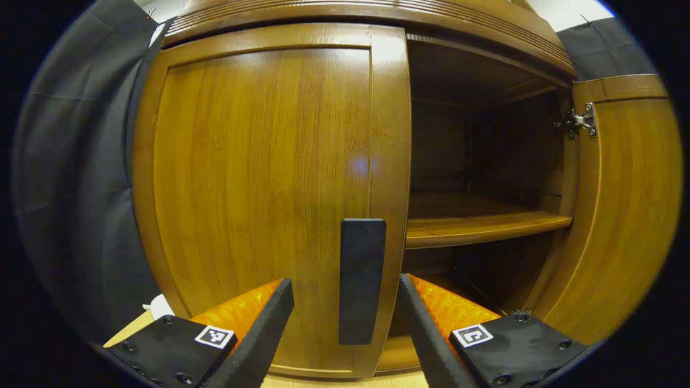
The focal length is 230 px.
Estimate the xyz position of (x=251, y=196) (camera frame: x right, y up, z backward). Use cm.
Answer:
(-7.9, -0.3, -18.0)

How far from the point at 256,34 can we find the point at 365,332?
1.103ft

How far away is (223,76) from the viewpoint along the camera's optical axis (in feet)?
0.508

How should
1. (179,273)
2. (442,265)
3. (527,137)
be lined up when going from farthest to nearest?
(442,265) → (527,137) → (179,273)

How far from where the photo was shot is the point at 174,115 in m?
0.159

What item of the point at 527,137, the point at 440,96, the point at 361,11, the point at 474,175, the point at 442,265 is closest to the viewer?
the point at 361,11

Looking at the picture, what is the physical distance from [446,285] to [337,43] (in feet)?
2.071

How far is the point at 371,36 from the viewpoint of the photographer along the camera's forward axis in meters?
0.154

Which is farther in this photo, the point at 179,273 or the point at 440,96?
the point at 440,96

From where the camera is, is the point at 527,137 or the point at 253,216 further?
the point at 527,137

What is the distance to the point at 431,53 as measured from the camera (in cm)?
19.1

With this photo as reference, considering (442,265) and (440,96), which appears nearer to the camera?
(440,96)

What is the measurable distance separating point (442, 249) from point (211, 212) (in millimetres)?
581

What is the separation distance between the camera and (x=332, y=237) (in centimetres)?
18.9

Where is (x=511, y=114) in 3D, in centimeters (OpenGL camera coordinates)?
(32.8, 16.9, -32.6)

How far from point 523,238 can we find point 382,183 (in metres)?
0.339

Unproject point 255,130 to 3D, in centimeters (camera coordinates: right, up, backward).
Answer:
(-7.4, 5.9, -16.9)

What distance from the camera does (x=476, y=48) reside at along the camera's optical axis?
0.160 meters

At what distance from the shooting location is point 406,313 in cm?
12.0

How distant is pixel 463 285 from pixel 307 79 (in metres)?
0.623

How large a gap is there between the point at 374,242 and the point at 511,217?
8.73 inches

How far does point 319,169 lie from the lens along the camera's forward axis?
0.584 feet

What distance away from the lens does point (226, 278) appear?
0.639ft
